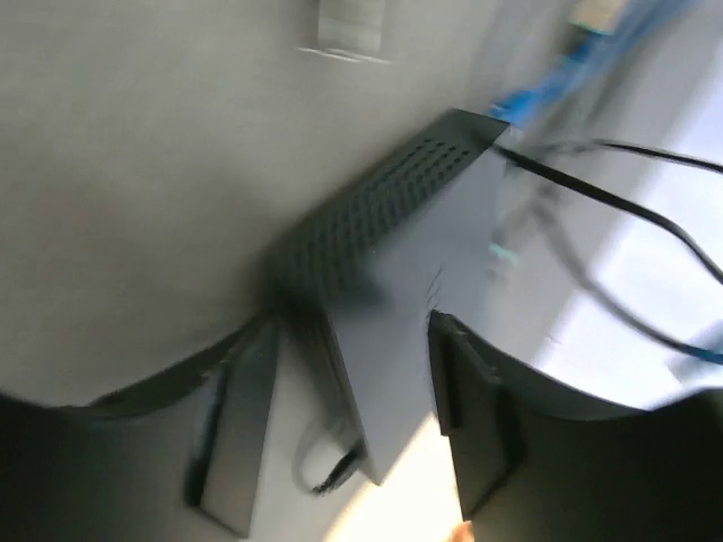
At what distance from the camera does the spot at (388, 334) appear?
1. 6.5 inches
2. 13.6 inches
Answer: 1.
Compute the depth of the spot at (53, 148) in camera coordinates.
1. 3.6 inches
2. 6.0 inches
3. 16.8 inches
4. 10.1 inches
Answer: 1.
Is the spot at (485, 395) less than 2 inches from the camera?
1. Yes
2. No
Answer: 2.
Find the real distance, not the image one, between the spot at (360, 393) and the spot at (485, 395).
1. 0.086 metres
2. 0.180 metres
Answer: 1.
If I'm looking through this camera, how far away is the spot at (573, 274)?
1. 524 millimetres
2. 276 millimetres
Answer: 1.
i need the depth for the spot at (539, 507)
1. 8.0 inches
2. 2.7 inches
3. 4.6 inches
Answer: 2.
